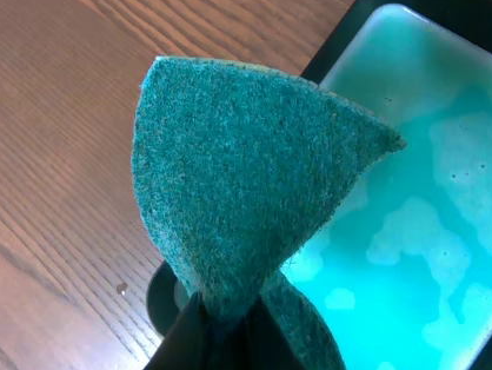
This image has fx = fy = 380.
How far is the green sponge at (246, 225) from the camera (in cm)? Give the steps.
Real size: about 5.7 cm
Edge pixels: (224, 318), (283, 73)
Apparent size = sqrt((283 - 224)^2 + (318 - 73)^2) = 252 px
Depth = focal length * real size / apparent size = 380 * 5.7 / 252 = 8.6 cm
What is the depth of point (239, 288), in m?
0.082
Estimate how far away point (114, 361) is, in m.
0.263
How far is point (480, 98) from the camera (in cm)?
24.4
